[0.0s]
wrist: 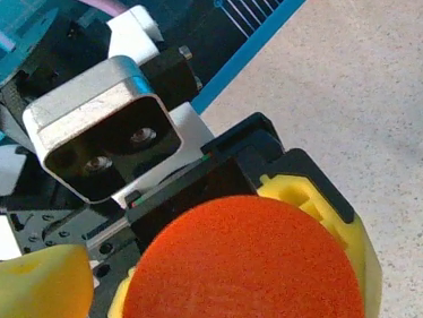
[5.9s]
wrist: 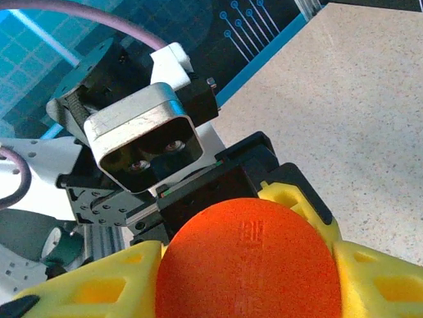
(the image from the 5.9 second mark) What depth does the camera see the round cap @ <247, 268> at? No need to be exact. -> Measured from the camera, the round cap @ <247, 268> is 0.08 metres away.
